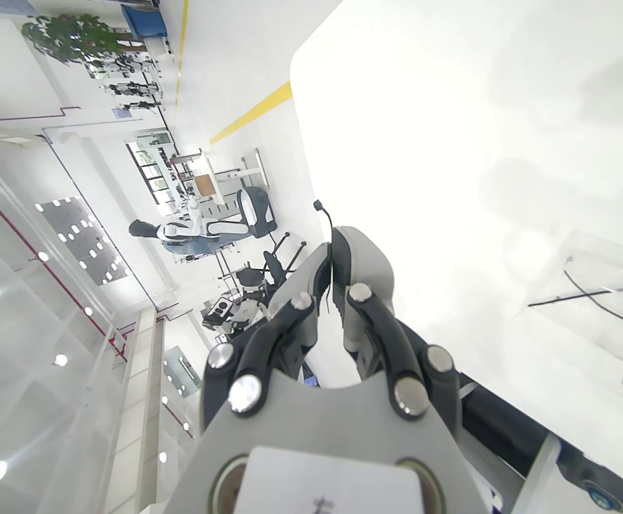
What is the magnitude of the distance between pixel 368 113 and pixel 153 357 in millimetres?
7134

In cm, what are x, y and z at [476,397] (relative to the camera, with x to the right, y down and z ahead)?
(47.0, 50.6, 70.0)

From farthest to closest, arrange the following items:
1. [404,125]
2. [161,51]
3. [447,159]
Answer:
[161,51] → [404,125] → [447,159]

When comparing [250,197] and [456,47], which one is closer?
[456,47]

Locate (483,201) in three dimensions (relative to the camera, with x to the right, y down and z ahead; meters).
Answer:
(0.179, -0.045, 0.253)

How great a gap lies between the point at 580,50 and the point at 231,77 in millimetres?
3068

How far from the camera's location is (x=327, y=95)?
397mm

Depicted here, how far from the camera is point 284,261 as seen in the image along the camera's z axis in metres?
3.065

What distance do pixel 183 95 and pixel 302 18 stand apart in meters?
4.673

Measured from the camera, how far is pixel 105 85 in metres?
4.609

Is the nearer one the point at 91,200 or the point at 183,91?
the point at 183,91

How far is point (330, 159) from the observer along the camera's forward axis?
46.2 cm

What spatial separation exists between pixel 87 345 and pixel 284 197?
5.739 meters

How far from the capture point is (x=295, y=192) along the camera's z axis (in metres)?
2.214

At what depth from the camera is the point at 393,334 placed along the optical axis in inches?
2.90

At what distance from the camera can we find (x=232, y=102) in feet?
8.833

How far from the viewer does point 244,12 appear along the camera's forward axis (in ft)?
5.720

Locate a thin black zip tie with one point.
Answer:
(325, 213)
